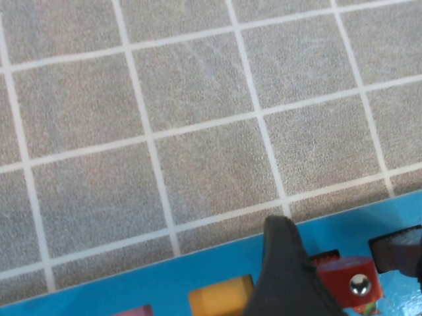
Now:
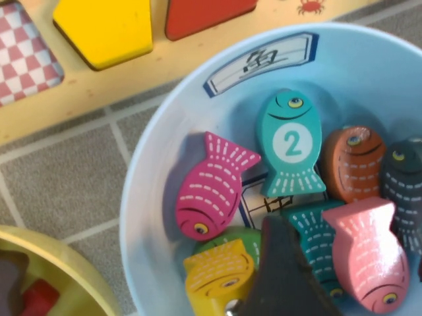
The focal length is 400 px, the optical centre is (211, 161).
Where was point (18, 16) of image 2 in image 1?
out of view
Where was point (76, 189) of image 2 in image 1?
out of view
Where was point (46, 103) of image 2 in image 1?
out of view
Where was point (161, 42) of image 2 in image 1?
out of view
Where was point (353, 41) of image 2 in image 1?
out of view
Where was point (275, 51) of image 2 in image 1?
out of view
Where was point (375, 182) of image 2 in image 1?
out of view
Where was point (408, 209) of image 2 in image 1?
out of view
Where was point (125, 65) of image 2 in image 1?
out of view
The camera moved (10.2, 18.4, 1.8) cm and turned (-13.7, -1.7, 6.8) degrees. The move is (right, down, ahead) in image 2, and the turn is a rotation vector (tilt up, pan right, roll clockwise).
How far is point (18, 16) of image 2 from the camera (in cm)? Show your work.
In image 1: out of view, so can't triangulate
Depth by eye ≈ 15.4 cm
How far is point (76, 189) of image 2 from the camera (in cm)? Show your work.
In image 1: out of view, so can't triangulate
Depth by eye ≈ 16.1 cm
